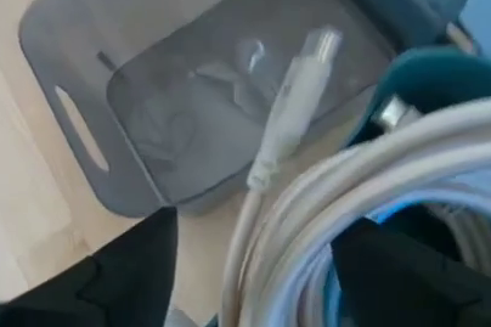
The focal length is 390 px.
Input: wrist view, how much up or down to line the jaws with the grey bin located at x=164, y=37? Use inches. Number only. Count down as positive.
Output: -1.5
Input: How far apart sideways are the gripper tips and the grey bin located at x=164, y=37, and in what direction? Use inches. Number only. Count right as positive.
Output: -2.0
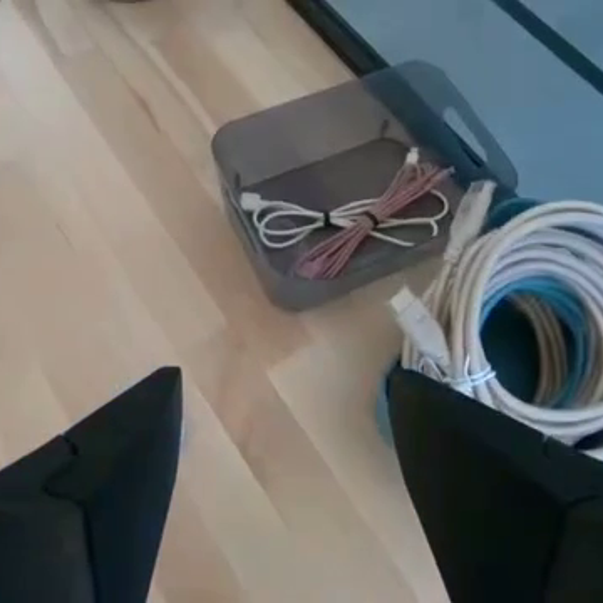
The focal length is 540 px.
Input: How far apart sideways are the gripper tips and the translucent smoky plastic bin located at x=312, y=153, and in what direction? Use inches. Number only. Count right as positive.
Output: 2.1
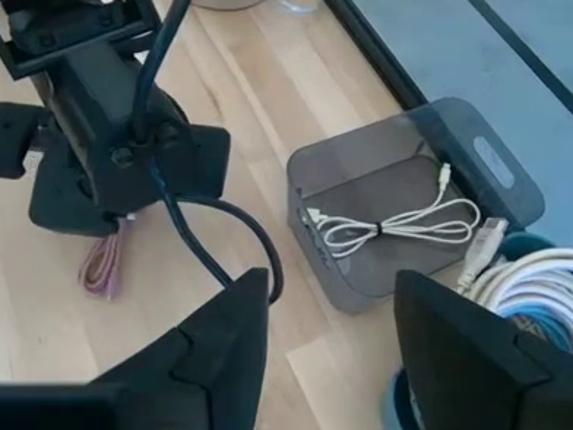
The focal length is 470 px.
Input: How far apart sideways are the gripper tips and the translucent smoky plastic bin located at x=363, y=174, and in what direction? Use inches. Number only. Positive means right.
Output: 2.4
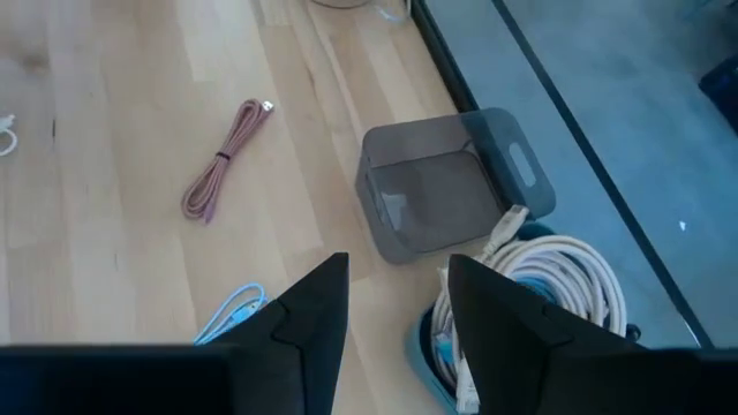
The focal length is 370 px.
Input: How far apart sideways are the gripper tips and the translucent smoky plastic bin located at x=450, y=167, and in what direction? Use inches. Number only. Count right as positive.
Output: 3.8
